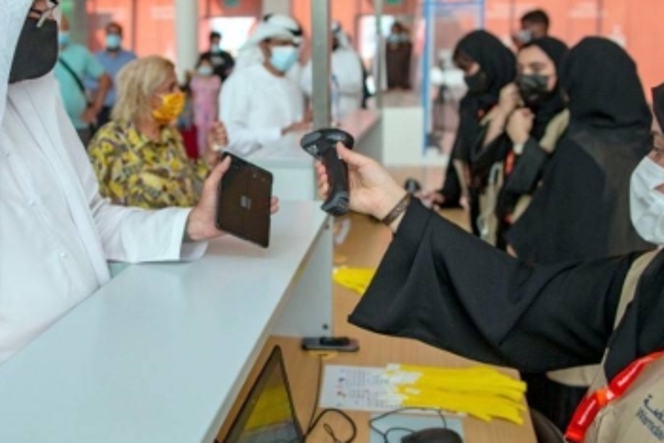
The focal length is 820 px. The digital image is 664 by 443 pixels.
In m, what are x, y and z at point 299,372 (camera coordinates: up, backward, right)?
(-0.40, -2.19, -0.09)

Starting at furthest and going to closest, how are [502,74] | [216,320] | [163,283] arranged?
[502,74]
[163,283]
[216,320]

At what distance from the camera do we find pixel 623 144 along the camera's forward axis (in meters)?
2.90

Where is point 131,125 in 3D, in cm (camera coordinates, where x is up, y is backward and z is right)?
(36, -308, -77)

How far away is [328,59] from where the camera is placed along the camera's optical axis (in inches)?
112

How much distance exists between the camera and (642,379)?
4.13ft

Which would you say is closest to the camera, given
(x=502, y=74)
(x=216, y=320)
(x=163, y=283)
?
(x=216, y=320)

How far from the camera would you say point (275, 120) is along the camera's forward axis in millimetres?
5150

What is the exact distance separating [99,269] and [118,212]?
194 mm

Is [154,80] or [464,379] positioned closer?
[464,379]

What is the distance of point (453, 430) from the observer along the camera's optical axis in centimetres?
184

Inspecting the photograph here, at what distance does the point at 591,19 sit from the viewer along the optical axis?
13445mm

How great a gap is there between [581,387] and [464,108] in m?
2.41

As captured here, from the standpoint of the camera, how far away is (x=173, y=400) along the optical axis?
955 millimetres

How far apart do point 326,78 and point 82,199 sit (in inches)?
57.6

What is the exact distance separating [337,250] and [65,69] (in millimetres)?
4622

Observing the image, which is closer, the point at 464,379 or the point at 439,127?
the point at 464,379

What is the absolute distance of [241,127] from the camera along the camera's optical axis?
201 inches

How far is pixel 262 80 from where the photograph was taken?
5.18m

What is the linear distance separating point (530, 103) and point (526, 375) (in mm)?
1376

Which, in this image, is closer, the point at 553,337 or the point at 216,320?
the point at 216,320

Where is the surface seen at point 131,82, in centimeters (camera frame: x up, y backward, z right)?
(53, -309, -77)

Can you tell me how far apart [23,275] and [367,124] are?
3752 millimetres
